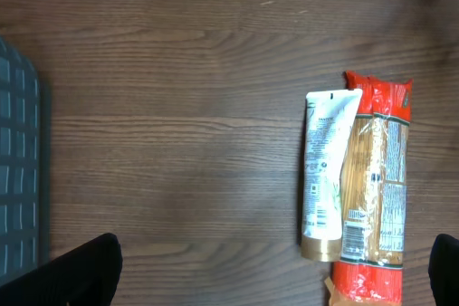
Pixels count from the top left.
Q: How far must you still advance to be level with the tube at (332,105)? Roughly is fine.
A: About 29 centimetres
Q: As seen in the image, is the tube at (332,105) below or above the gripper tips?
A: Above
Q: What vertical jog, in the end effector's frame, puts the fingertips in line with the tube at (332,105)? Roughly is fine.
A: 5 centimetres down
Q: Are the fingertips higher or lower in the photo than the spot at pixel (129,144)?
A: Lower
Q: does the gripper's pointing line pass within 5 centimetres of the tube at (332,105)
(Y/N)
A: N
